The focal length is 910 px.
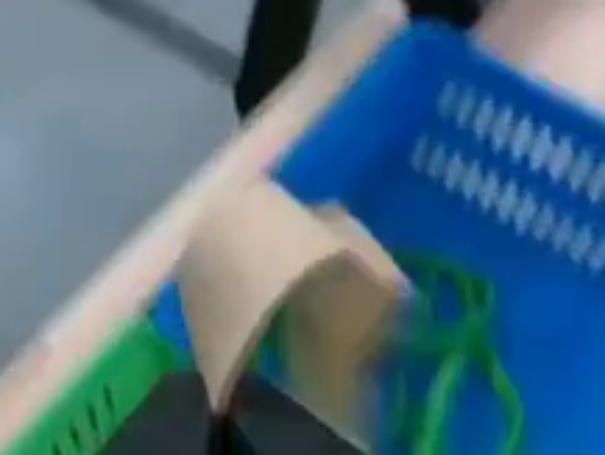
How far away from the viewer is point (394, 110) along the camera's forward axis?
13.04 inches

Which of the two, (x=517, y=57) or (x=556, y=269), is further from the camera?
(x=517, y=57)

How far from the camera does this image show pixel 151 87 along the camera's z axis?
1.500 metres

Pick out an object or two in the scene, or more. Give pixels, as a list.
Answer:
- tan floppy rubber band (257,291)

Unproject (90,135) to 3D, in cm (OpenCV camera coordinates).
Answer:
(-34.1, -14.8, 142.2)

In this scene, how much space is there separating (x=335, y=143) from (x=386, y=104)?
0.030 meters

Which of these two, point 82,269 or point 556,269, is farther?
point 82,269

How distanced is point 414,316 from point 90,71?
1.288 meters

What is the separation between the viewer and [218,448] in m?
0.087

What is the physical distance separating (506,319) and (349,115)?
87 millimetres

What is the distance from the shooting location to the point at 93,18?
1.577 m

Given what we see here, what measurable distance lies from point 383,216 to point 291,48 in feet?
0.458

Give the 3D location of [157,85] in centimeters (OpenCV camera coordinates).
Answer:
(-24.6, -23.9, 150.7)

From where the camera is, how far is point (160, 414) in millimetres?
89

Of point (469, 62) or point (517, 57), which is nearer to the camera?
point (469, 62)

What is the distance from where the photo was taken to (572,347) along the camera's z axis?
31.9 centimetres

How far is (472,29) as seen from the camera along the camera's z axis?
0.374 m

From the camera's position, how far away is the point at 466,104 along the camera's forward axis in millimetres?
326
